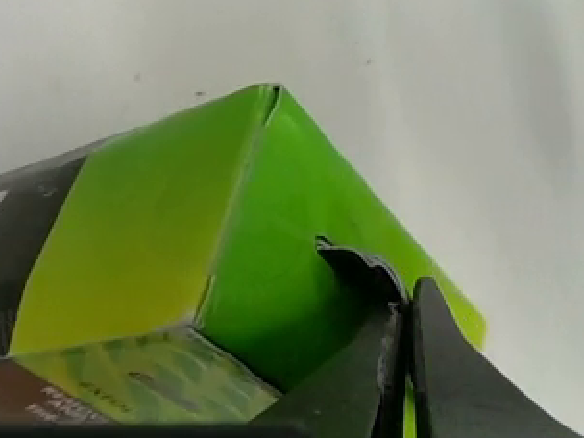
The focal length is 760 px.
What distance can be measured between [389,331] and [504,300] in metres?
0.318

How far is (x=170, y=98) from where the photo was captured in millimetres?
373

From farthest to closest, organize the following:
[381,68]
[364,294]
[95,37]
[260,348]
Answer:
[381,68], [95,37], [364,294], [260,348]

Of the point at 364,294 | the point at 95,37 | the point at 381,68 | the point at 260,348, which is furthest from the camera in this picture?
the point at 381,68

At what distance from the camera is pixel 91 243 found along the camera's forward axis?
0.497 ft

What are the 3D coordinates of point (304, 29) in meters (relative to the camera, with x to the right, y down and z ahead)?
(0.007, -0.100, 0.399)

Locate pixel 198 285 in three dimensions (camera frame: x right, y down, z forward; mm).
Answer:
(-14, 10, 120)

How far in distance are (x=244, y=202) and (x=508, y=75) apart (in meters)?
0.345

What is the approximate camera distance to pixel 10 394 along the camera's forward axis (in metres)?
0.163

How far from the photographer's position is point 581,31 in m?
0.457

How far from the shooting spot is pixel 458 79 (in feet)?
1.391

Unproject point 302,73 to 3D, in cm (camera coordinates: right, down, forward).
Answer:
(0.6, -7.6, 39.6)

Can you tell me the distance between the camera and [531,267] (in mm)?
421

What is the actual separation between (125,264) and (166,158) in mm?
24

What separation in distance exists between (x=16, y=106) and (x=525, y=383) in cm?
29.4

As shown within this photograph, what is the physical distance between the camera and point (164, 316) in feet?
0.399

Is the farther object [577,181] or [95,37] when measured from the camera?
[577,181]

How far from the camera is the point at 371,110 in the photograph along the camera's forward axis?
404 millimetres

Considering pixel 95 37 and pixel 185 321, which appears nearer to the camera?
pixel 185 321

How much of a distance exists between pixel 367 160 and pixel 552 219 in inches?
4.78

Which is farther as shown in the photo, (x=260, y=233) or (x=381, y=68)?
(x=381, y=68)

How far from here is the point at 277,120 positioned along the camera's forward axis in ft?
0.465
